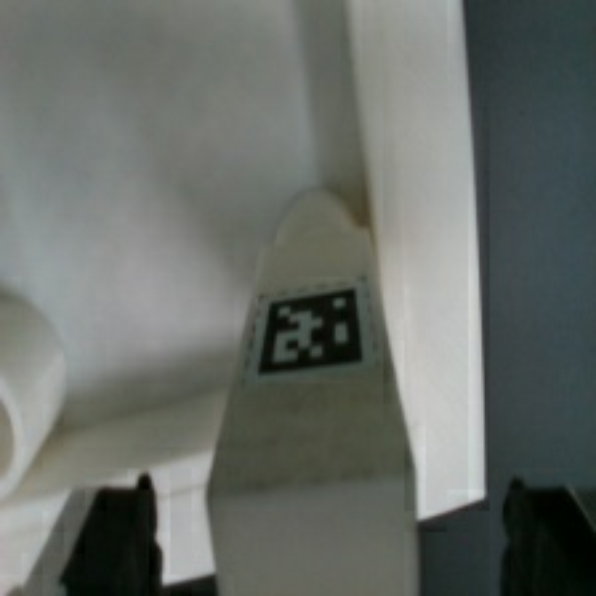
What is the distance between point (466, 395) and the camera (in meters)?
0.128

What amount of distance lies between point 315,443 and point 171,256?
0.094 metres

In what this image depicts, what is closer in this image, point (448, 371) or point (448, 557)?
point (448, 371)

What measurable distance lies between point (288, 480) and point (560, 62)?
12.1cm

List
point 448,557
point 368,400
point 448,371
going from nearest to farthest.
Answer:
point 368,400
point 448,371
point 448,557

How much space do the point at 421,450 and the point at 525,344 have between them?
0.171 ft

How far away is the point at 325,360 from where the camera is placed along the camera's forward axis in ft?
0.281

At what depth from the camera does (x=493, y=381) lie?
0.158 meters

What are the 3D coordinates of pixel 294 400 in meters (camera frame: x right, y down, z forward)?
(-0.002, 0.011, 0.080)

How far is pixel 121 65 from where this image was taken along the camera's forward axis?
0.136m

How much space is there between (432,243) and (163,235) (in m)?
0.091

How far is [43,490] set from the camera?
0.146m

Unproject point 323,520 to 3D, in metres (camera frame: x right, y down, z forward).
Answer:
(0.003, 0.021, 0.069)

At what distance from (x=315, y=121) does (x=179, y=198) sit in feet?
0.161

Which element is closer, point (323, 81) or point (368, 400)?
point (368, 400)

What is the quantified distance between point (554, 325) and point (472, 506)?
51 millimetres

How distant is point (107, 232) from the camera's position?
0.487 ft

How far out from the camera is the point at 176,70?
13.6 cm

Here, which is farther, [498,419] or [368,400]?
[498,419]

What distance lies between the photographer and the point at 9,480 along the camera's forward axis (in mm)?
142

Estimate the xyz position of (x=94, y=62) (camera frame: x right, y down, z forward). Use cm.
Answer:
(-6.7, -4.2, 13.7)

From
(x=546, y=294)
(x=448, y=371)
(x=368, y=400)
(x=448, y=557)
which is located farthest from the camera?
(x=448, y=557)

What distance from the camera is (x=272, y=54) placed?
134 mm
